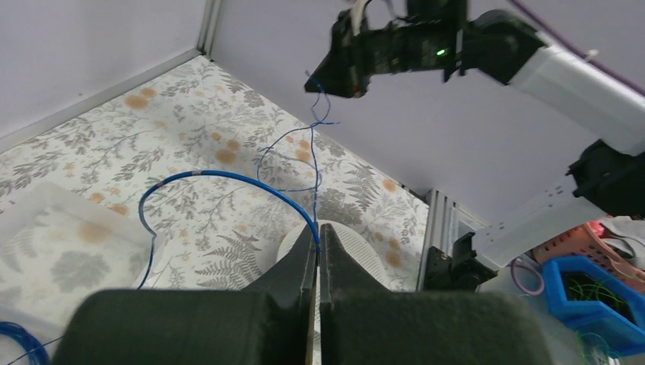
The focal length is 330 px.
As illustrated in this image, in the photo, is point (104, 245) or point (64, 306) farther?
point (104, 245)

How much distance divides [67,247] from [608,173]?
2.355 ft

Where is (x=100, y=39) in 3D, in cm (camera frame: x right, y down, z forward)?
(-38.4, -25.3, 55.7)

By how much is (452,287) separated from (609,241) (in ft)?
1.636

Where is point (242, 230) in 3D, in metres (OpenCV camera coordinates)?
(-0.144, 0.077, 0.574)

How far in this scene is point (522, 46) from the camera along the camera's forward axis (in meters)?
0.358

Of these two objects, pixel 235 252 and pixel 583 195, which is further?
pixel 235 252

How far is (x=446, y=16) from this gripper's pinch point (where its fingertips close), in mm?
340

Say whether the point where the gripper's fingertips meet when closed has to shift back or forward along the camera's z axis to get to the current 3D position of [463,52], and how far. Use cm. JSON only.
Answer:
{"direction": "forward", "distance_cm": 22.2}

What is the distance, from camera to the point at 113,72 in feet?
2.074

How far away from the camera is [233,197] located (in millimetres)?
608

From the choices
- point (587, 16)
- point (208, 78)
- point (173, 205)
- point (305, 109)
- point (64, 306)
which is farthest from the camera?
point (305, 109)

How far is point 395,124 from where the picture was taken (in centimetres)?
84.6

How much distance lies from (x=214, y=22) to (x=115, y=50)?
0.961 ft

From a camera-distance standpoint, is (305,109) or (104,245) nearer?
(104,245)

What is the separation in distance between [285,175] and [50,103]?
425mm

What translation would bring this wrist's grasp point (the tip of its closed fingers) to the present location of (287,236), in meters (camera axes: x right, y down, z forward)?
(-0.060, 0.067, 0.400)

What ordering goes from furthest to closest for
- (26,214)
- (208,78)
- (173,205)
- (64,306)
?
(208,78), (173,205), (26,214), (64,306)

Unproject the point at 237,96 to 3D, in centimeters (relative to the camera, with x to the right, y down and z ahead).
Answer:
(-20.9, -21.5, 78.9)

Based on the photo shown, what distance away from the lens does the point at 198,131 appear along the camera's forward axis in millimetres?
667

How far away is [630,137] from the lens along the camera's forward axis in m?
0.381

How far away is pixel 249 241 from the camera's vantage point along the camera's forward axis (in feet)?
1.857

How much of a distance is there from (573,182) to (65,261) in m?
0.702

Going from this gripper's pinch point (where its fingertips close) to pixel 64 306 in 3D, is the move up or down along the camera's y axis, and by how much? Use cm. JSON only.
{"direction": "down", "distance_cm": 12.9}

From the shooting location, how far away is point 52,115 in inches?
21.44

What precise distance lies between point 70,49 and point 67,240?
1.005 feet

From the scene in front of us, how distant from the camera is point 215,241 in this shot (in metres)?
0.538
